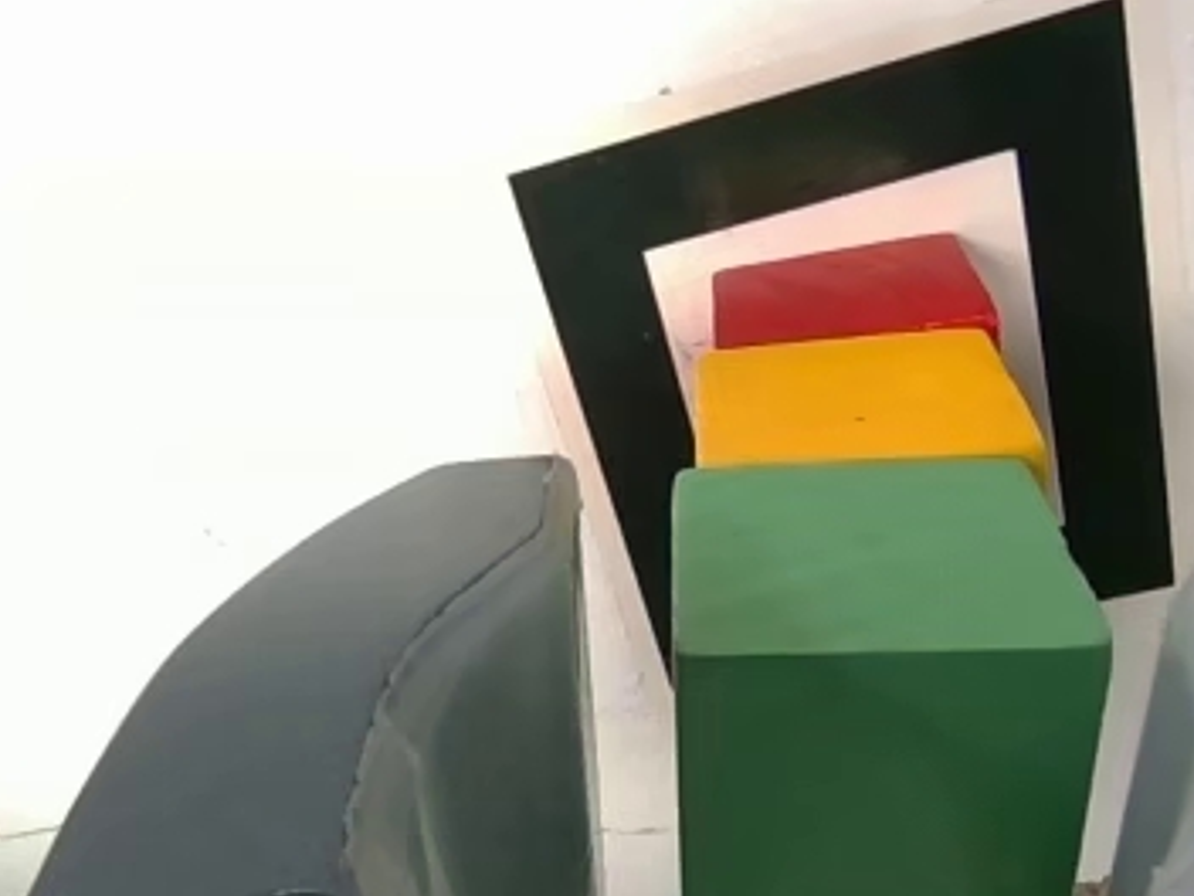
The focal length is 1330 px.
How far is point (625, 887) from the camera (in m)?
0.295
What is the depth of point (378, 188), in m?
0.220
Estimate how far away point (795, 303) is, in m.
0.206
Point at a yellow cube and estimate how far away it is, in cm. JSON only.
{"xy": [927, 395], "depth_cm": 17.0}
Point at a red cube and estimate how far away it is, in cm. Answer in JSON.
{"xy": [890, 286], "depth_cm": 20.4}
